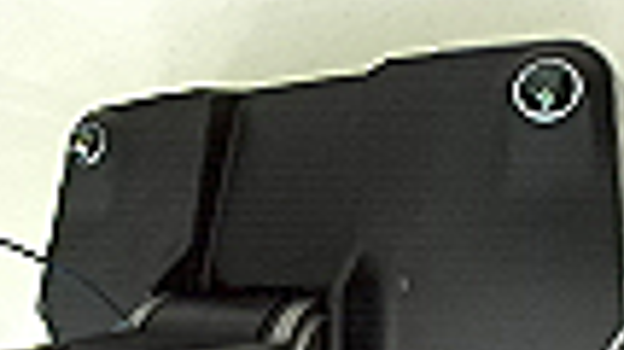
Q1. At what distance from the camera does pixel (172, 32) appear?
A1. 1035 mm

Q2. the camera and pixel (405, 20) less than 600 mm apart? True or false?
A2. false

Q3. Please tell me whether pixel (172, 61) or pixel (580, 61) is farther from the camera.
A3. pixel (172, 61)

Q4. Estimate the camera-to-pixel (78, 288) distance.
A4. 652 mm

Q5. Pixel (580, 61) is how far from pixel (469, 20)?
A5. 368 mm

